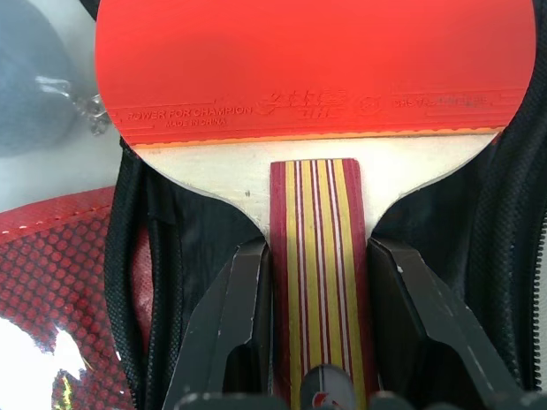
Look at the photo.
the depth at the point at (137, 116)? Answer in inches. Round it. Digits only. 4
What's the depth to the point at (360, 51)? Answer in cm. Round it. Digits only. 10
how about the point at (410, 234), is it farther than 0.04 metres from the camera yes
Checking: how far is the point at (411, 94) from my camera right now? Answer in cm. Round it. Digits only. 10
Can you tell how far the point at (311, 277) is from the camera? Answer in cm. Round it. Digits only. 8
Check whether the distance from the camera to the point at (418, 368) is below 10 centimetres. yes
